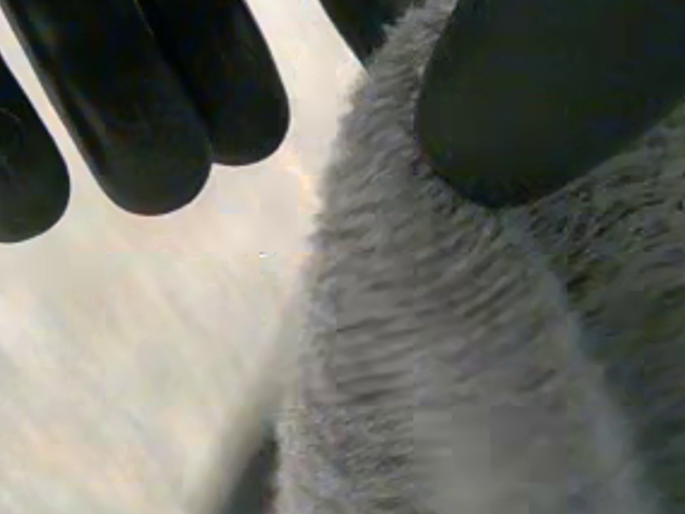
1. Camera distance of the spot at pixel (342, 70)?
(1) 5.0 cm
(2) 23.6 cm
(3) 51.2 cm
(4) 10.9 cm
3
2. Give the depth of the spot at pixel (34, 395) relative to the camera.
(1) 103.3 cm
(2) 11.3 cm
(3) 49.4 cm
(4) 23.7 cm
3
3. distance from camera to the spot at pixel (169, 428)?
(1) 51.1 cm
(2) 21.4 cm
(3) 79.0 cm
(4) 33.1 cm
1
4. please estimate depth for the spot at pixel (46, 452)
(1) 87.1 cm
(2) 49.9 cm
2
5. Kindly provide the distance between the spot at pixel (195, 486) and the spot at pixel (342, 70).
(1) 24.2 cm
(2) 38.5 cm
1
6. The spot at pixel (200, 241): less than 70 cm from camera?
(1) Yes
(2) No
1
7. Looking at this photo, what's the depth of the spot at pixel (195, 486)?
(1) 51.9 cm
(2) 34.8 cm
1
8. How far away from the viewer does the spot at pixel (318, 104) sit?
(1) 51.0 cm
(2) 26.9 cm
1
